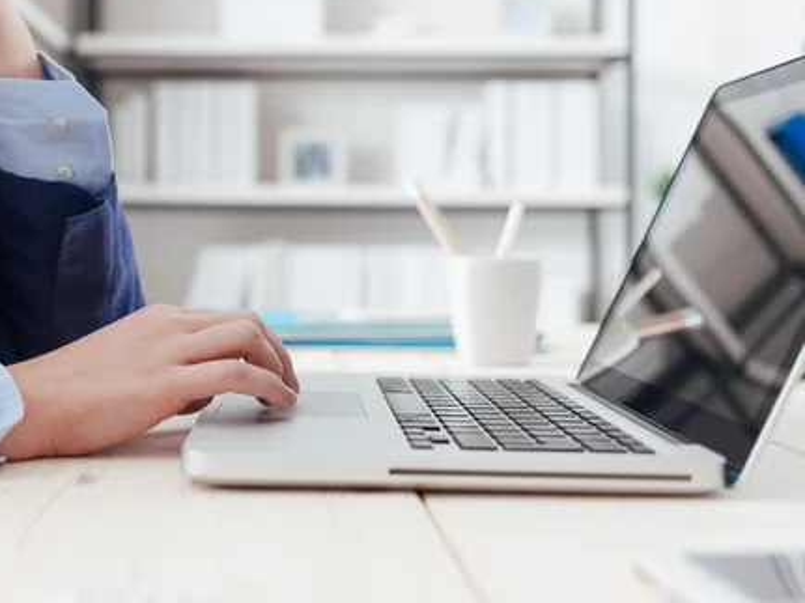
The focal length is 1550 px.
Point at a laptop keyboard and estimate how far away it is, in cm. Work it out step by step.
Position in the image: (499, 417)
Edges: (385, 398), (652, 450)
Apparent size = √((652 - 385)² + (450 - 398)²) = 272 px
True size ≈ 13.0 cm
Distance = focal length × true size / apparent size = 1550 × 13.0 / 272 = 74.1 cm
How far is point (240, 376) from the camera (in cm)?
73.2
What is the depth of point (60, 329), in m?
0.983
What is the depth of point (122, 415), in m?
0.729
